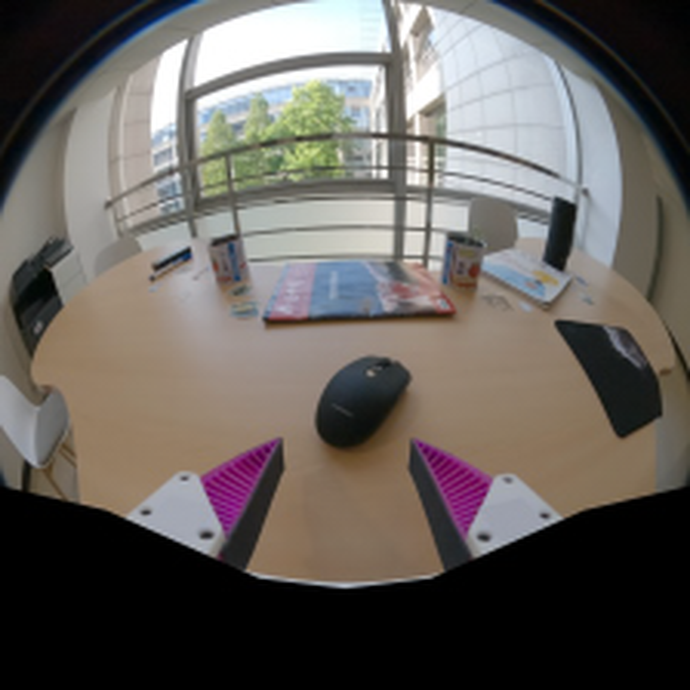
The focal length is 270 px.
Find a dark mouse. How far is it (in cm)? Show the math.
Location: (361, 392)
Endpoints: (330, 380), (384, 416)
Size in the image = √((384 - 330)² + (416 - 380)²) = 65 px
Real size ≈ 5.6 cm
Distance = focal length · real size / size in the image = 270 · 5.6 / 65 = 23.3 cm
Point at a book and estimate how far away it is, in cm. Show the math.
Location: (315, 291)
Endpoints: (275, 291), (438, 291)
Size in the image = 438 - 275 = 163 px
Real size ≈ 27.0 cm
Distance = focal length · real size / size in the image = 270 · 27.0 / 163 = 44.7 cm
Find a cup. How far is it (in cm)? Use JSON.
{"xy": [463, 254], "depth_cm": 39.3}
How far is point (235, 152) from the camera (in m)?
1.31
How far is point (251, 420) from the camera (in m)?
0.24
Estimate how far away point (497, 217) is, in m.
1.16
